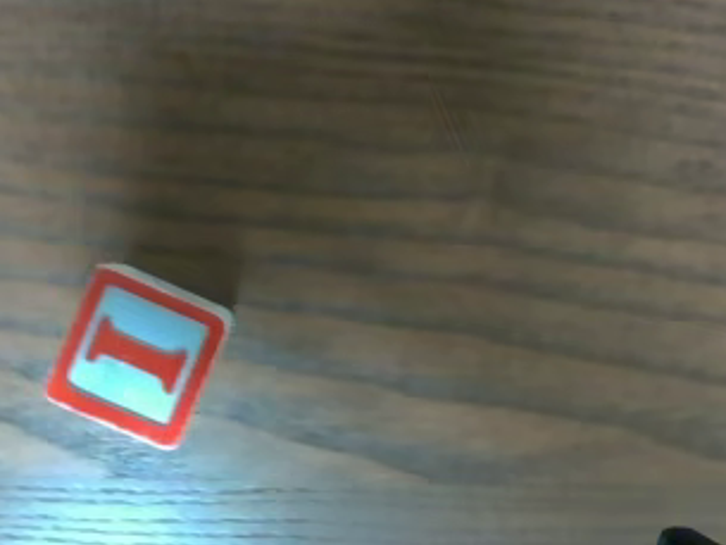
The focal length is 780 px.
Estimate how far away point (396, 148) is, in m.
0.19
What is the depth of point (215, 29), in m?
0.18
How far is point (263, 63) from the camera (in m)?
0.18
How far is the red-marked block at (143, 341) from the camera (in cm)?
15.9
